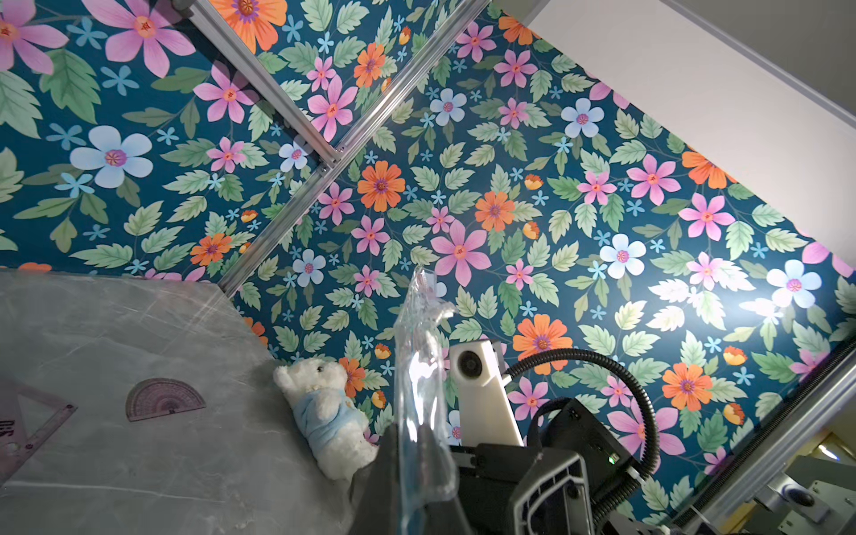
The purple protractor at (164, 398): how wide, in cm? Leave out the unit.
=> 5.3
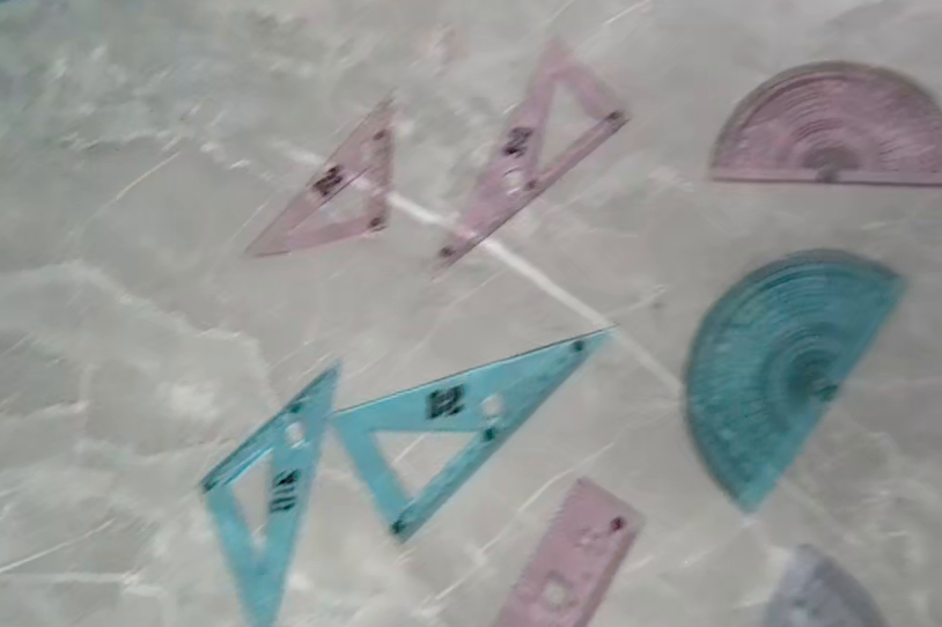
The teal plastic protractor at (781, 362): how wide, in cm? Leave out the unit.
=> 5.6
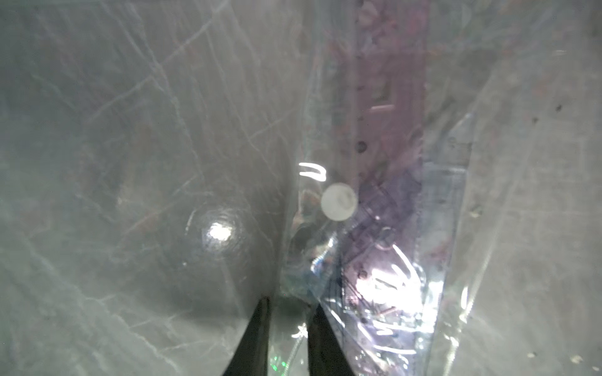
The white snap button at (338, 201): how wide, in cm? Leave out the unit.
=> 1.5
